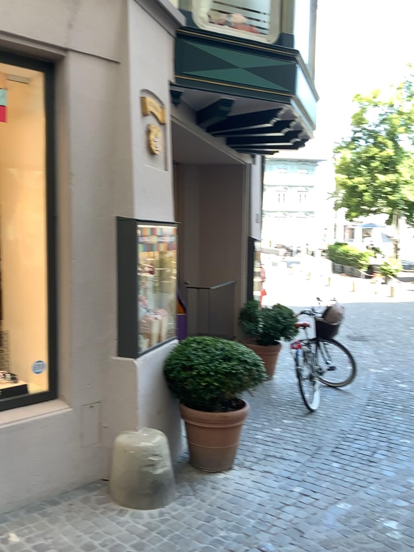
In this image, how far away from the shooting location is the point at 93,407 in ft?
12.0

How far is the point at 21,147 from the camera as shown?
3662 millimetres

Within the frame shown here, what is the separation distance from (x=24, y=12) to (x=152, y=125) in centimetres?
117

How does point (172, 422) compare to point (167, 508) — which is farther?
point (172, 422)

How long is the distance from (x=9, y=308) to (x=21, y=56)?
180 cm

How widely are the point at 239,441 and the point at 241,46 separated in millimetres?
3456

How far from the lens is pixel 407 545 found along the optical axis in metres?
3.07

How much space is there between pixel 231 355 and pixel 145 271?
92cm

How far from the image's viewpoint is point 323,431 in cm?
486

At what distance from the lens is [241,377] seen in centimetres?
395

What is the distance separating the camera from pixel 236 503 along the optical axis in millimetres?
3516

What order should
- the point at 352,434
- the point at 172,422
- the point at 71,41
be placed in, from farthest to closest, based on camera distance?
the point at 352,434
the point at 172,422
the point at 71,41

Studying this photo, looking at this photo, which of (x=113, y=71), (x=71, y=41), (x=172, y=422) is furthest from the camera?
(x=172, y=422)

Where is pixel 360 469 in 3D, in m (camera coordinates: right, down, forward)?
(1.19, 1.50, 4.11)

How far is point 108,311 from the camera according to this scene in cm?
366

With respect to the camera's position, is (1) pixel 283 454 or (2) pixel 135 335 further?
(1) pixel 283 454

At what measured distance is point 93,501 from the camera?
343 cm

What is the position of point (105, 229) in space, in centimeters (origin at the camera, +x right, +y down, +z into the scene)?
(-69, -32, 359)

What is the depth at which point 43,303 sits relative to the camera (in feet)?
11.7

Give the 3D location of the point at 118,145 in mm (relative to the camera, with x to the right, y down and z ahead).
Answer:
(-600, -882, 3559)

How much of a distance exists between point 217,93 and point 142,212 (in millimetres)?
1464

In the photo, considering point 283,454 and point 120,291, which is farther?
point 283,454

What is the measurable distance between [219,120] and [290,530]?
3512mm
